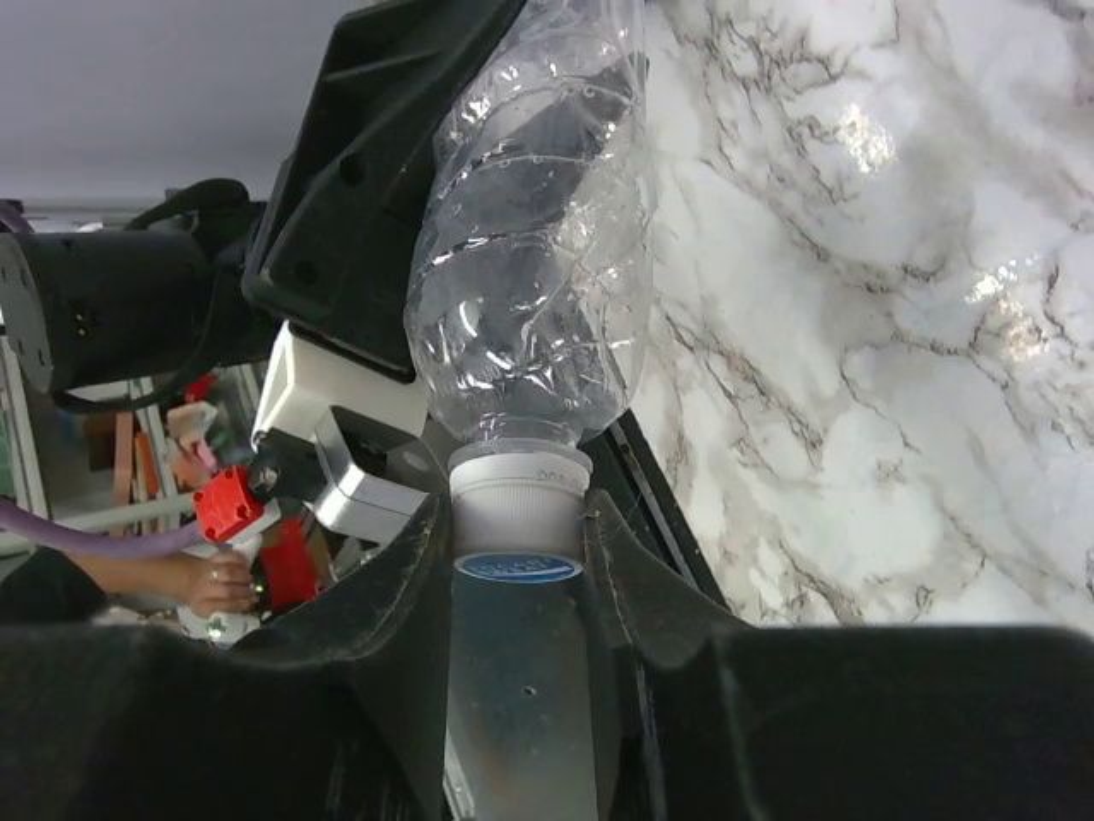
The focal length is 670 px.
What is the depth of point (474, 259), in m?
0.151
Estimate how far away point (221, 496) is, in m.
0.203
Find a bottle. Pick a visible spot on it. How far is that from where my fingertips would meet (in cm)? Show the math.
Where the fingertips would meet: pixel (524, 503), depth ≈ 14.9 cm
Bottle: pixel (530, 295), depth ≈ 14.8 cm
Ahead = object depth - fingertip depth = 14.8 - 14.9 = -0.1 cm
Right of the fingertips ≈ 0.2 cm
Down from the fingertips ≈ -4.6 cm
Distance = √(ahead² + right² + down²) = √((-0.1)² + 0.2² + (-4.6)²) = 4.6 cm
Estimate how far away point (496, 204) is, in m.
0.154
